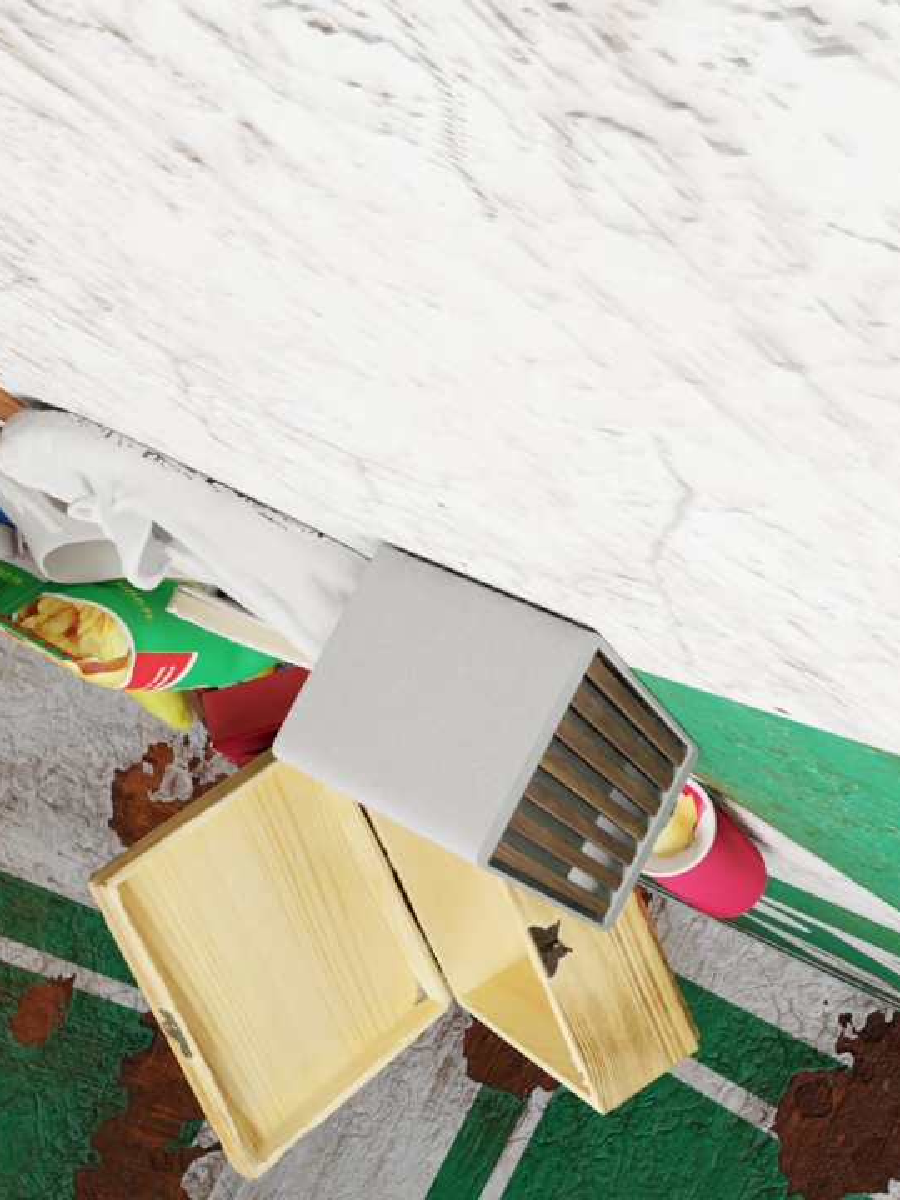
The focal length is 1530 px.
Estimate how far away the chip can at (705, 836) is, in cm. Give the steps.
Edge pixels: (662, 828), (765, 887)
True size parallel to the image plane ~ 8.5 cm
Size in the image = sqrt((765 - 662)**2 + (887 - 828)**2) = 119 px
Depth = focal length * true size / size in the image = 1530 * 8.5 / 119 = 109.3 cm
